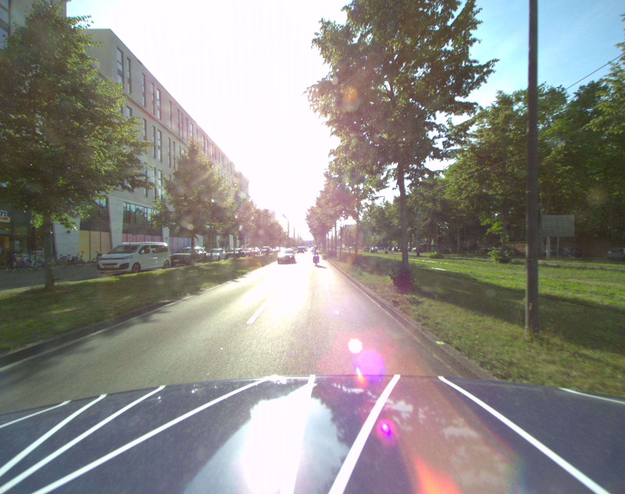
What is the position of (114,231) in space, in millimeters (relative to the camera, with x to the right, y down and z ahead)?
(-21819, -1730, 27640)

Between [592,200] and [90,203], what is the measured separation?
5741 cm

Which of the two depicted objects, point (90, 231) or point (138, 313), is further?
point (90, 231)

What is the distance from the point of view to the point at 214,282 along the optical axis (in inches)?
491

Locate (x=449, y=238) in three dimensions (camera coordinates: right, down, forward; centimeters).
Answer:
(4084, -235, 7489)

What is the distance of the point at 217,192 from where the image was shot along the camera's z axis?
699 inches

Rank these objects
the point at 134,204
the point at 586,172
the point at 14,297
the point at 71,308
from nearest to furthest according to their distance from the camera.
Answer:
the point at 71,308 → the point at 14,297 → the point at 586,172 → the point at 134,204

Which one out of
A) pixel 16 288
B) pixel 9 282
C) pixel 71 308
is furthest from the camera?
pixel 9 282

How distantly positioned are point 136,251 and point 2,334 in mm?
11151

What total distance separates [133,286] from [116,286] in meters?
0.62

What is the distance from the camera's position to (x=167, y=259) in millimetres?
18138

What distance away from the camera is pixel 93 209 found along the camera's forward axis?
31.0 ft

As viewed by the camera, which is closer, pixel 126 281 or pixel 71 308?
pixel 71 308

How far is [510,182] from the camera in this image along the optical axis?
16210mm

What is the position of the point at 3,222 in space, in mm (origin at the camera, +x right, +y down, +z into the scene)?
(-21860, -1712, 17751)

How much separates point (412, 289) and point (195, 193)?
17.4 metres

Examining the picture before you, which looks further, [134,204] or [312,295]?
[134,204]

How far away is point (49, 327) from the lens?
5.39 metres

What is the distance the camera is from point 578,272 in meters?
12.7

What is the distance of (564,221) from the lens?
24.3 meters

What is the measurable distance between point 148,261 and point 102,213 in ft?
23.5

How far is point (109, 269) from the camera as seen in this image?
13896 mm

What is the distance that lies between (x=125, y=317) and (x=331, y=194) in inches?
525
